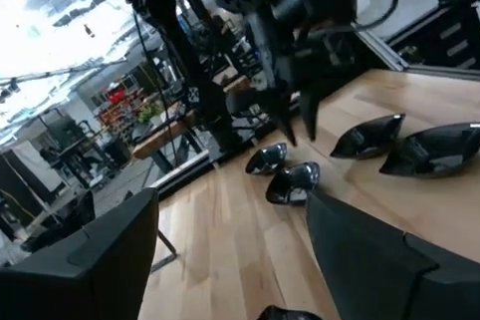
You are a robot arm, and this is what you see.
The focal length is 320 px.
In the gripper's forward direction, the gap from the tips to the glossy black roundish plate at 433,153 measures 0.245 metres.
Relative to my fingers, the glossy black roundish plate at 433,153 is on my right.
